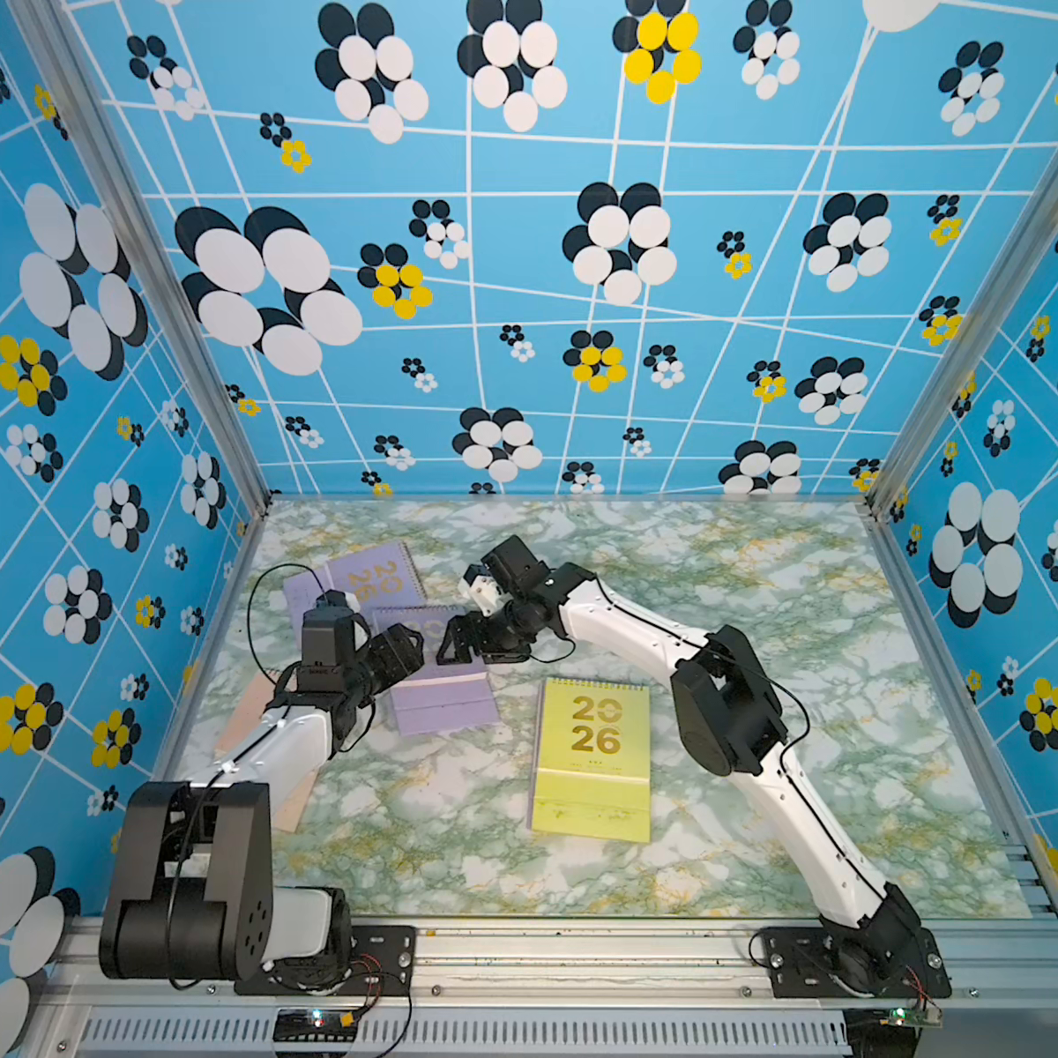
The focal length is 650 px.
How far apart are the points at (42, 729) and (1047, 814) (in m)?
1.256
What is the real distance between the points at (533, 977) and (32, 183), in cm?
104.0
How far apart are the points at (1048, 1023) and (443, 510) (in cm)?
108.0
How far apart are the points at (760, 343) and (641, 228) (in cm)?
27.7
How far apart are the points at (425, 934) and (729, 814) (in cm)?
41.6
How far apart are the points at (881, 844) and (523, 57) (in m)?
1.058
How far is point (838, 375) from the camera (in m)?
1.071
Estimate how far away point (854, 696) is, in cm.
97.2
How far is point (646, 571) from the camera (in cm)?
112.0
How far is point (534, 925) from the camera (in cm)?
78.9
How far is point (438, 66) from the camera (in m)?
0.754
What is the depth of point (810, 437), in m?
1.160
